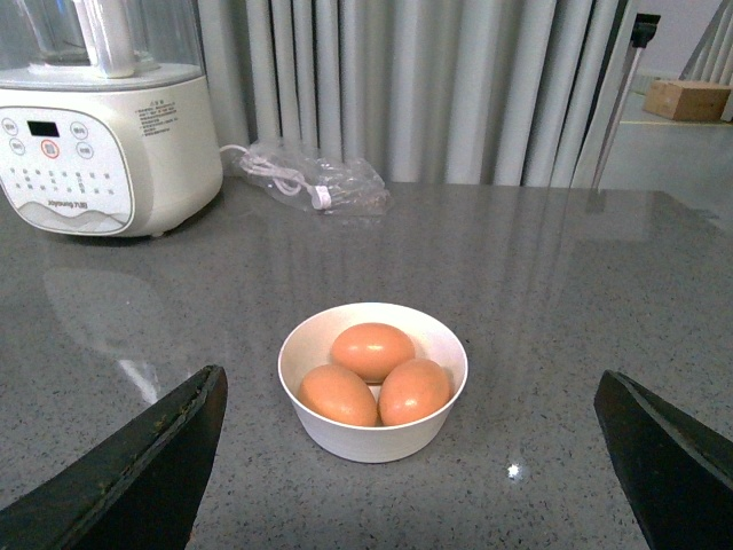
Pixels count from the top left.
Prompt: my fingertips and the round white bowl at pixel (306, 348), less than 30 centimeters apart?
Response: yes

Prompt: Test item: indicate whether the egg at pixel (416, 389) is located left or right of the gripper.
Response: right

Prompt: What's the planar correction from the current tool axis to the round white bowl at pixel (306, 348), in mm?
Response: left: 51, then down: 129

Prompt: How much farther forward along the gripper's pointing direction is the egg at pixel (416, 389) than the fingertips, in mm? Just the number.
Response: 123

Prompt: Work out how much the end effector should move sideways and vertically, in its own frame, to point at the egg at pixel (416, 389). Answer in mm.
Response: right: 20, then down: 118

